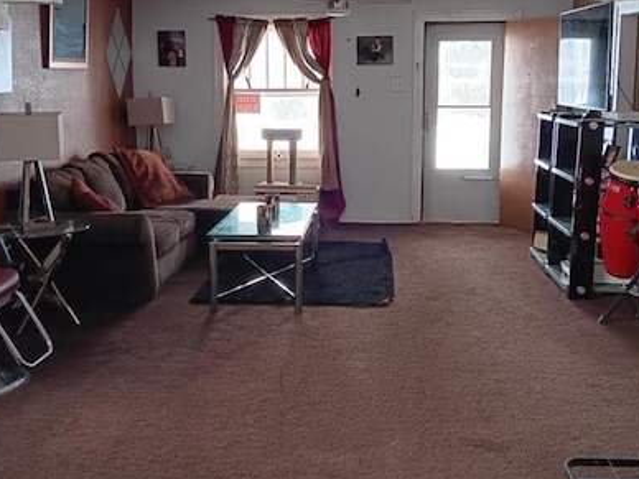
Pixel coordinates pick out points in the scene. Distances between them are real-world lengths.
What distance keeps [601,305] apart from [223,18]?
424cm

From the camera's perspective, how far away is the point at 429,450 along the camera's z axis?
9.94ft

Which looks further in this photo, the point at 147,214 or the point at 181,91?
the point at 181,91

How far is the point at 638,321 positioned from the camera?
181 inches

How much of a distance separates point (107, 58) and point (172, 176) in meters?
1.24

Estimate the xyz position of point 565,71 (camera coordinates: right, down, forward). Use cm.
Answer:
(186, -127, 575)

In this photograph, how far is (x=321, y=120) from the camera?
726cm

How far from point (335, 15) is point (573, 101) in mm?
2139

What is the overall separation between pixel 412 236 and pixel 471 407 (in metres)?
3.59

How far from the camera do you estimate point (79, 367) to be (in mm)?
3851

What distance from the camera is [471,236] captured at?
6.92 m

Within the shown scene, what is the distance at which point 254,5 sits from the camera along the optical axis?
23.3ft

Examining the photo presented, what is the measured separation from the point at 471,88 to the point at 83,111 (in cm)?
362

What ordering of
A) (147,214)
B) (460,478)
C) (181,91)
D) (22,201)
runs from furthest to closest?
(181,91) → (147,214) → (22,201) → (460,478)

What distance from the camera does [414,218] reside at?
7.51 m

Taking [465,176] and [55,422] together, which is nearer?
[55,422]

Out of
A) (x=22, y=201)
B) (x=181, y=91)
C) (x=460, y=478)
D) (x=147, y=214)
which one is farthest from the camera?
(x=181, y=91)

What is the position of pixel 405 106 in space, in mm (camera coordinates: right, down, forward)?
(823, -1271, 7259)

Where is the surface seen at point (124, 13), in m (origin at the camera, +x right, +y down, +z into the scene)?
(-1.81, -2.09, 7.00)

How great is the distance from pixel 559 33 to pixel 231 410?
4391mm

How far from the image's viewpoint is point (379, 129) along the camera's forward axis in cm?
731

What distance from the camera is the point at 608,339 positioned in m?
4.29

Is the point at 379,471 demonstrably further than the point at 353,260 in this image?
No
